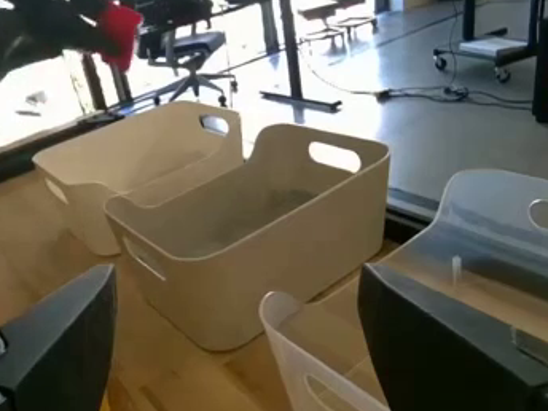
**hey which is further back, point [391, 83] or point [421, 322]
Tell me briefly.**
Point [391, 83] is the more distant one.

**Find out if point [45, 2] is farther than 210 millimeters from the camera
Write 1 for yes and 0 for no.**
1

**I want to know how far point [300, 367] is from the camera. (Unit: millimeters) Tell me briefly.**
Looks like 242 millimeters.

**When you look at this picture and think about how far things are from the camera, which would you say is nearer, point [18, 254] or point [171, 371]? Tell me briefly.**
That's point [171, 371].

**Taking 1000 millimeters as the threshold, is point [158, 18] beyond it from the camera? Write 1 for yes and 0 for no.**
1

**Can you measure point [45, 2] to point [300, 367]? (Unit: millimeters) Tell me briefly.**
Estimated: 399 millimeters.

